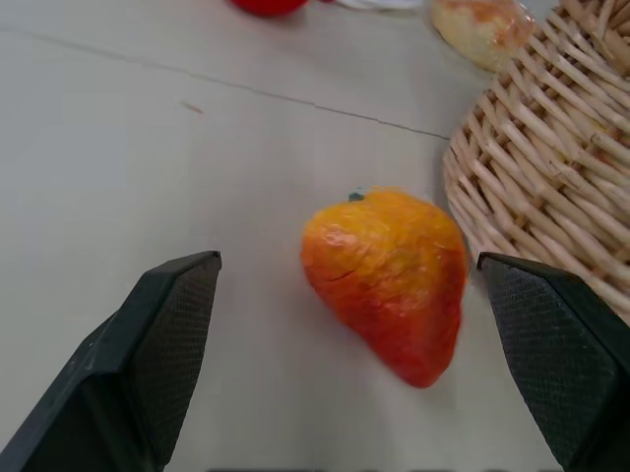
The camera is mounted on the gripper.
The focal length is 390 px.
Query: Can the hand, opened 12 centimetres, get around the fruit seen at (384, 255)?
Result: Yes
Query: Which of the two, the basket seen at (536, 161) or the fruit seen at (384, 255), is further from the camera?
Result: The basket
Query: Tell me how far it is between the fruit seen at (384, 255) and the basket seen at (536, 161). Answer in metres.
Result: Approx. 0.079 metres
